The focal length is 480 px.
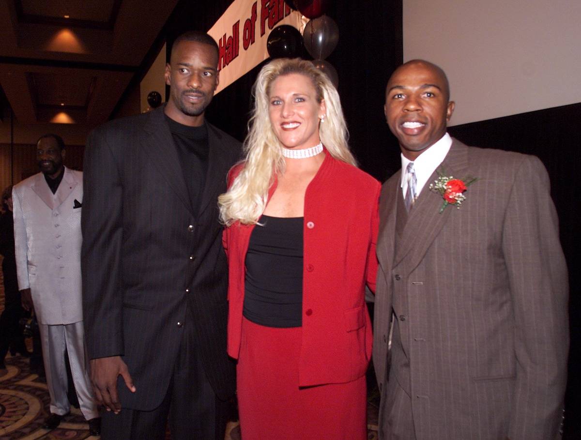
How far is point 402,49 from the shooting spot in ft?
11.0

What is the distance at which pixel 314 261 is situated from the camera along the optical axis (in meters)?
1.71

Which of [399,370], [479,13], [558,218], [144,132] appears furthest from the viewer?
[479,13]

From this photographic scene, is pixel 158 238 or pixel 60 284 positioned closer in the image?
pixel 158 238

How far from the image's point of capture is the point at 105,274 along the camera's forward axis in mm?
1739

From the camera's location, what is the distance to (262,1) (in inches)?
215

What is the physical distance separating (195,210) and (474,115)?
5.91ft

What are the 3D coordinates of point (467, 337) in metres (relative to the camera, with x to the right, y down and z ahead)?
(0.52, 0.34, 1.40)

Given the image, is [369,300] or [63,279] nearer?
[369,300]

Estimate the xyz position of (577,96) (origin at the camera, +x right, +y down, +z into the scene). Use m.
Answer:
(1.29, -0.56, 2.16)

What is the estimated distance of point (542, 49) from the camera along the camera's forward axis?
2.33m

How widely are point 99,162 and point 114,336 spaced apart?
64 cm

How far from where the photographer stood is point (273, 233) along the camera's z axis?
71.4 inches

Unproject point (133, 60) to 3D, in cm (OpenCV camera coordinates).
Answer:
(-370, -375, 1132)

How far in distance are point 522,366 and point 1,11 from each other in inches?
377

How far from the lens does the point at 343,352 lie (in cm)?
171

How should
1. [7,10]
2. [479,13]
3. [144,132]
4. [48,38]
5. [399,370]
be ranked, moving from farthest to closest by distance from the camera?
[48,38]
[7,10]
[479,13]
[144,132]
[399,370]

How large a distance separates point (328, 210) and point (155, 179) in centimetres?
66

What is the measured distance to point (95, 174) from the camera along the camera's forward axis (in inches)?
68.6

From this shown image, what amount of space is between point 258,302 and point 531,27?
1917 millimetres

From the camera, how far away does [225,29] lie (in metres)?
6.69

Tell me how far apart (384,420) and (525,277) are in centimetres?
71
